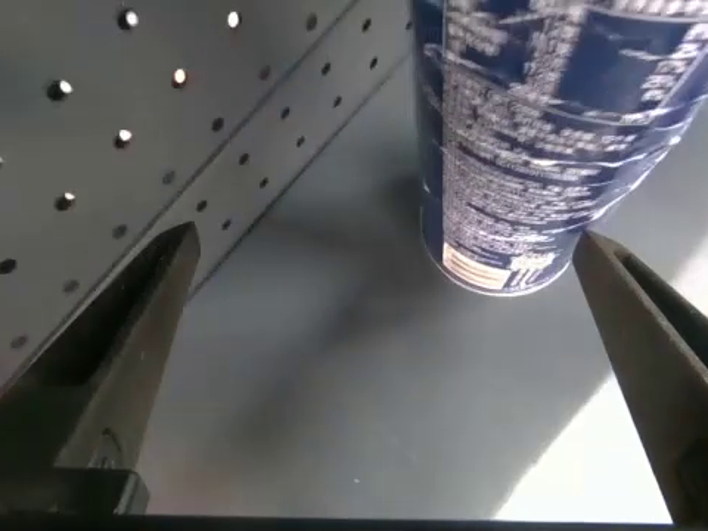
<question>Give me the range from the camera to the shelf at (363, 413).</question>
<answer>The camera is 194 millimeters from the shelf at (363, 413).</answer>
<question>Give me the range from the camera to the point at (401, 490).</question>
<answer>The camera is 184 millimeters from the point at (401, 490).</answer>
<question>Give me the range from the camera to the point at (637, 266).</question>
<answer>The camera is 106 millimeters from the point at (637, 266).</answer>
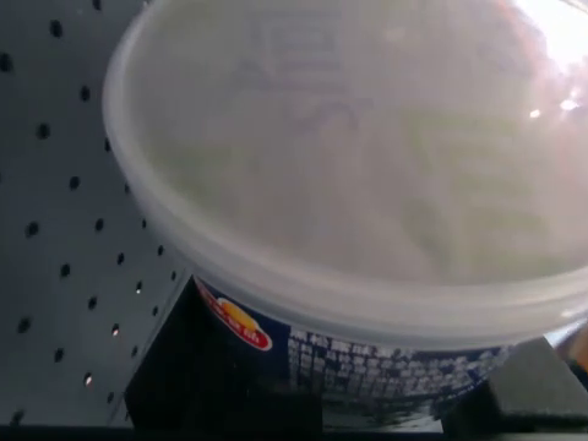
<question>Give me the range from the camera to the point at (23, 93).</question>
<answer>The camera is 139 millimeters from the point at (23, 93).</answer>
<question>Give me the range from the camera to the point at (59, 48).</question>
<answer>The camera is 152 millimeters from the point at (59, 48).</answer>
<question>Give me the range from the camera to the point at (27, 213).</question>
<answer>The camera is 144 millimeters from the point at (27, 213).</answer>
